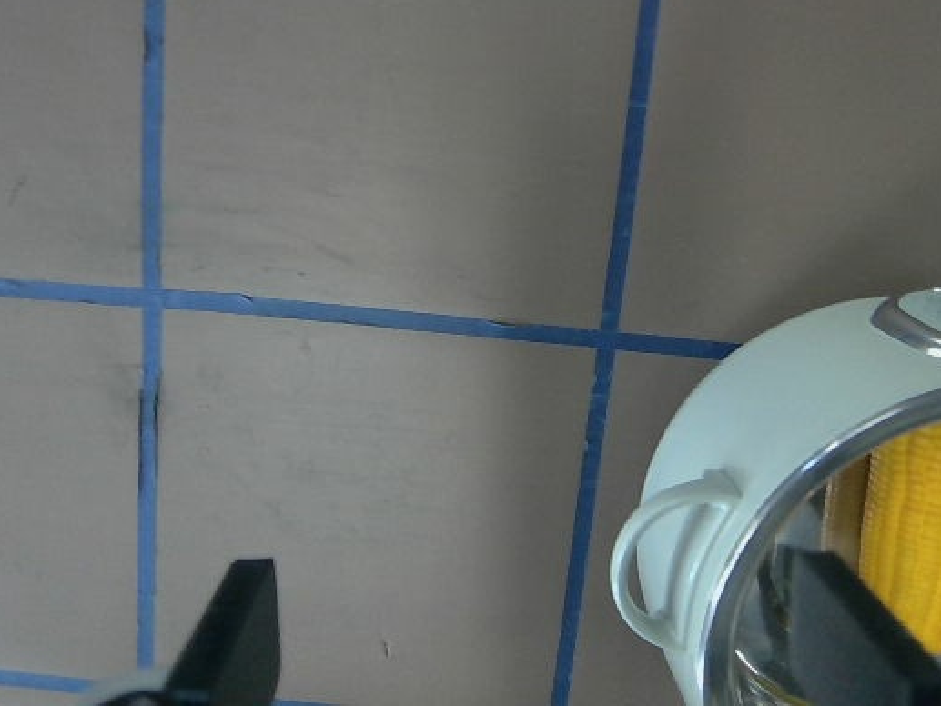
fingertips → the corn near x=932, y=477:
10.7 inches.
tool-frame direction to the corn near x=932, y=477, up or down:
Down.
